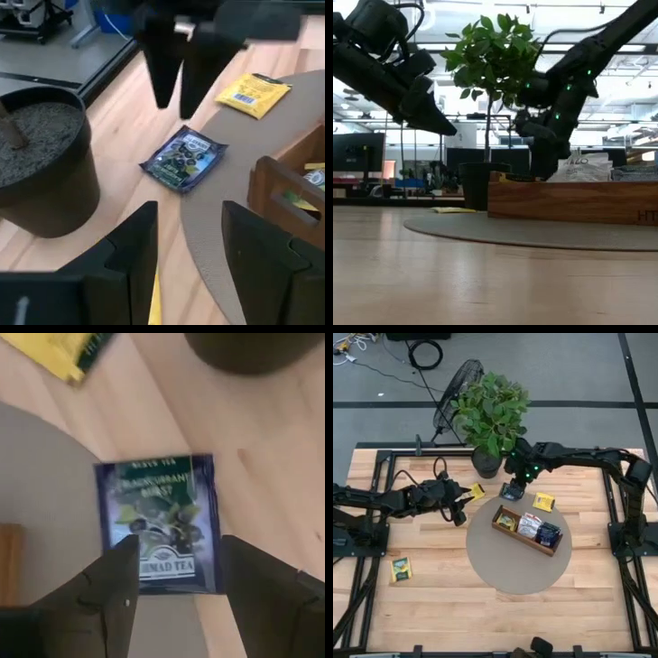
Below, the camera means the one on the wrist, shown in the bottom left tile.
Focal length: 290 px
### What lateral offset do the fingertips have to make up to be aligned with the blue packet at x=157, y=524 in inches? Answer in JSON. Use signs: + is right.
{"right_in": -0.4}

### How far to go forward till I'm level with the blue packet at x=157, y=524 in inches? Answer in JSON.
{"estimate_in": 1.9}

